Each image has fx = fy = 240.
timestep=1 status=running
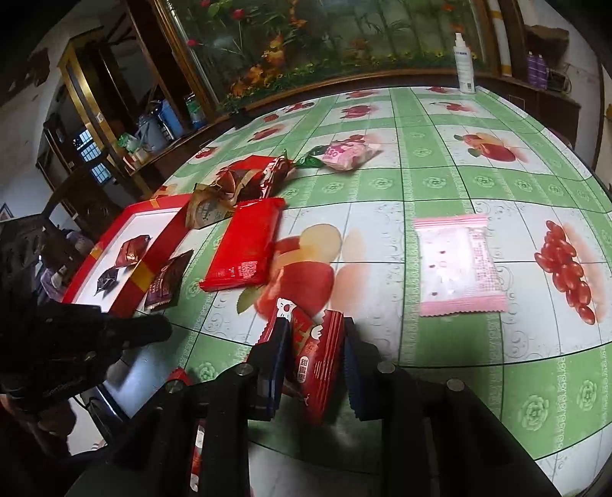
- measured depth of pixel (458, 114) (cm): 28.9
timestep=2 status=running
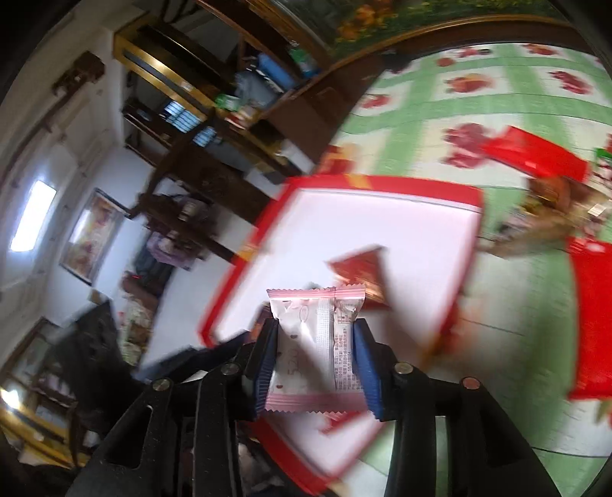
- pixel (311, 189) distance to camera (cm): 31.6
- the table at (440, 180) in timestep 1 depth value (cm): 18.9
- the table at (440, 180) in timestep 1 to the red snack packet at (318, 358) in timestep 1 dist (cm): 19.2
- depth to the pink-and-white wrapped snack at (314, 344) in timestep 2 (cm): 11.0
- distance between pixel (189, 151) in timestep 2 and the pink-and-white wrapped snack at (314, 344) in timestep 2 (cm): 71.7
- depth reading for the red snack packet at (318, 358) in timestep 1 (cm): 9.6
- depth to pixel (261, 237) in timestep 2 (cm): 32.9
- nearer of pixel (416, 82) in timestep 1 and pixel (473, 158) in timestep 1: pixel (473, 158) in timestep 1
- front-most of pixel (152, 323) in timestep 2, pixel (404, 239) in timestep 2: pixel (404, 239) in timestep 2
